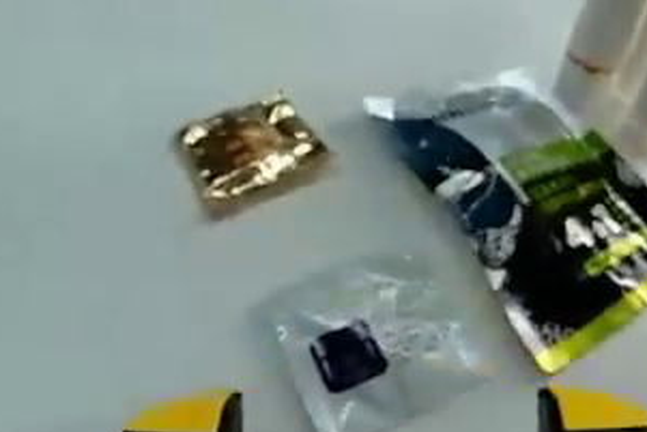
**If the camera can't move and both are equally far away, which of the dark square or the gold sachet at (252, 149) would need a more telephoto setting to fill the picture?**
The dark square.

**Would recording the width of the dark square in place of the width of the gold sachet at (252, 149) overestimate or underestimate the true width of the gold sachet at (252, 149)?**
Underestimate.

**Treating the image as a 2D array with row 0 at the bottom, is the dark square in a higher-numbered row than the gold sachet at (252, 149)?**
No.

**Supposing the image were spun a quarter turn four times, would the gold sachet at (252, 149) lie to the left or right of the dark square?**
Left.

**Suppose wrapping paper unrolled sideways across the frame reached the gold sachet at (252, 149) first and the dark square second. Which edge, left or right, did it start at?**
Left.

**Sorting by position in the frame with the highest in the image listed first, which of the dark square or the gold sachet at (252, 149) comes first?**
The gold sachet.

